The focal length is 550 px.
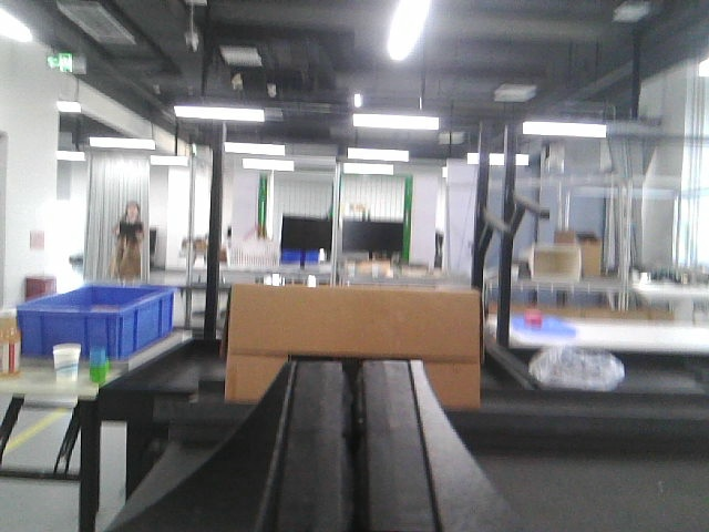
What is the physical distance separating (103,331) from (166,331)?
11.73 inches

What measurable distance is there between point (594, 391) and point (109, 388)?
3.594 feet

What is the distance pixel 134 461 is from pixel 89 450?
11.4cm

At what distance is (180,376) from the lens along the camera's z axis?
149.9 cm

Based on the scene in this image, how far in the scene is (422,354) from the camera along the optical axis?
38.38 inches

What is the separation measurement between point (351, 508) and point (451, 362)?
0.945 meters

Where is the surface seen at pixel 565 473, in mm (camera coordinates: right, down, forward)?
(357, 369, 876)

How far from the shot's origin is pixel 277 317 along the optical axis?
0.967 metres

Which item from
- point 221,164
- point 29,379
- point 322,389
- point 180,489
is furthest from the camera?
point 221,164

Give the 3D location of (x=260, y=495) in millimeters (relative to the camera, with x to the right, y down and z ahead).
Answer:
(-10, 32, 69)

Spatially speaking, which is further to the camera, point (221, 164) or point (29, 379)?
point (221, 164)

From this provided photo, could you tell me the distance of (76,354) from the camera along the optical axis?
4.571ft

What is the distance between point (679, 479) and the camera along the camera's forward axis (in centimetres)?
86.4

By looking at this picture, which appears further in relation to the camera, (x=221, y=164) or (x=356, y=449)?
(x=221, y=164)

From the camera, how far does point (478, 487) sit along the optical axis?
0.072 metres

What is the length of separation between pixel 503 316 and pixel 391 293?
103.0 cm

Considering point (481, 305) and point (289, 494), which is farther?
point (481, 305)

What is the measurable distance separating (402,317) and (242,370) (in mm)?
299

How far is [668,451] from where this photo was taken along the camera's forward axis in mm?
957

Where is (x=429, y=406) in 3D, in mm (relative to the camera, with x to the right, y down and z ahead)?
(15, 27, 91)

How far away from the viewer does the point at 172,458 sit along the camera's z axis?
0.903 meters

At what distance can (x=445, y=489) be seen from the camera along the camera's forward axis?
0.072 metres

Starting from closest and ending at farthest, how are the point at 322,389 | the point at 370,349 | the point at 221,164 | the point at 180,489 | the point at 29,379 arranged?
1. the point at 180,489
2. the point at 322,389
3. the point at 370,349
4. the point at 29,379
5. the point at 221,164
